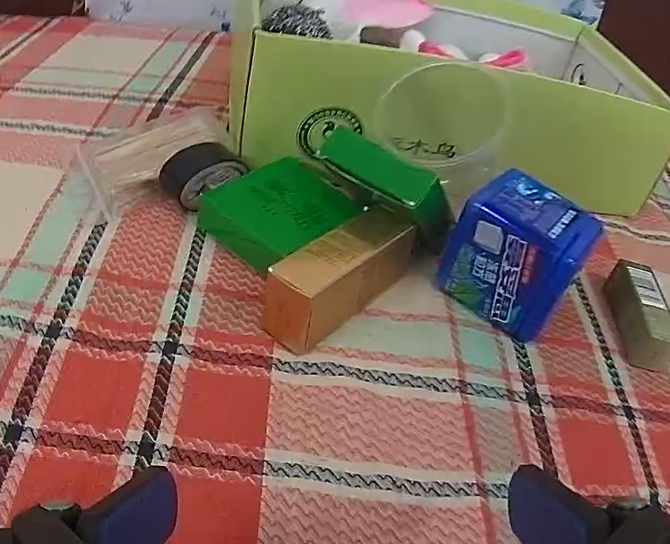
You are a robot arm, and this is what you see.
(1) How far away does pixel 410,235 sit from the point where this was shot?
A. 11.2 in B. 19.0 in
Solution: A. 11.2 in
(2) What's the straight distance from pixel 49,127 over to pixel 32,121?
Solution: 0.6 in
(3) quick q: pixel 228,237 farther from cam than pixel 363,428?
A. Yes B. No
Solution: A. Yes
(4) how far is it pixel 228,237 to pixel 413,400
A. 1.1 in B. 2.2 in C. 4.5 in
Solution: C. 4.5 in
